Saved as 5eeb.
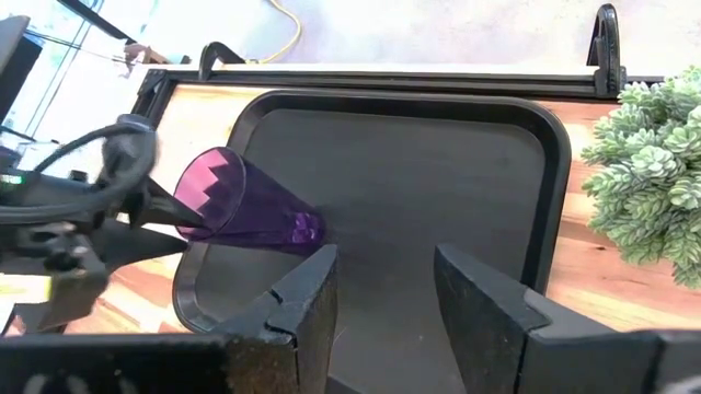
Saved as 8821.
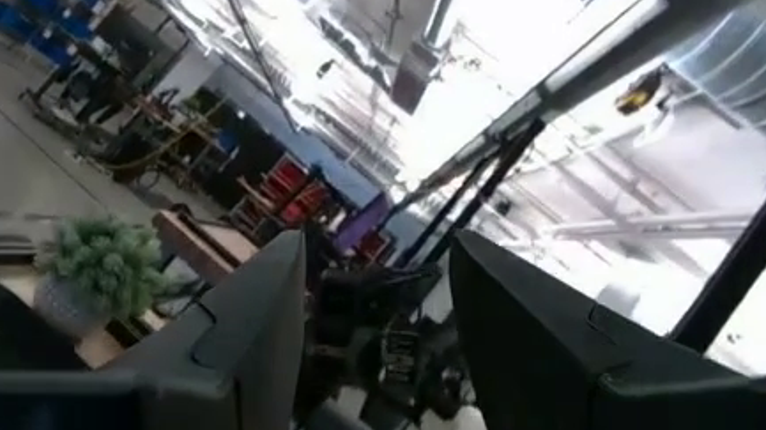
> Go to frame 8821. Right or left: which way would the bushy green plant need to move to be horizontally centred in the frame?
Right
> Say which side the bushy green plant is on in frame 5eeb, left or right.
Right
